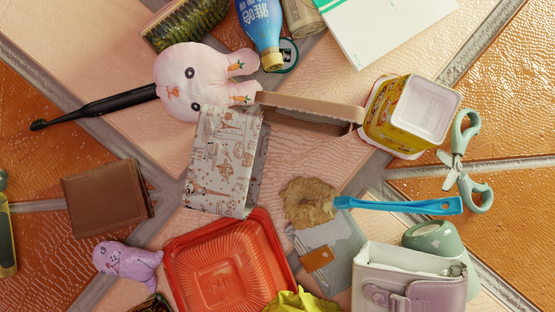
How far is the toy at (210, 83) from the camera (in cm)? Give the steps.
Edge pixels: (155, 89), (263, 89)
Real size across the line of sight: about 16.1 cm
Size in pixels = 263 - 155 = 108 px
Focal length: about 400 px
Distance from the camera = focal length * real size / size in pixels = 400 * 16.1 / 108 = 59.6 cm
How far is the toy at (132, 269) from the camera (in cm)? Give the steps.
Edge pixels: (93, 249), (159, 264)
Real size across the line of sight: about 10.4 cm
Size in pixels = sqrt((159 - 93)^2 + (264 - 249)^2) = 68 px
Distance from the camera = focal length * real size / size in pixels = 400 * 10.4 / 68 = 61.2 cm
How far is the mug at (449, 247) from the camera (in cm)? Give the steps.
Edge pixels: (407, 229), (480, 291)
Real size across the line of sight: about 14.3 cm
Size in pixels = sqrt((480 - 407)^2 + (291 - 229)^2) = 96 px
Distance from the camera = focal length * real size / size in pixels = 400 * 14.3 / 96 = 59.6 cm
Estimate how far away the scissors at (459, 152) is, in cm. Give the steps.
Edge pixels: (460, 110), (477, 213)
Real size across the line of sight: about 15.6 cm
Size in pixels = sqrt((477 - 460)^2 + (213 - 110)^2) = 104 px
Distance from the camera = focal length * real size / size in pixels = 400 * 15.6 / 104 = 60.0 cm
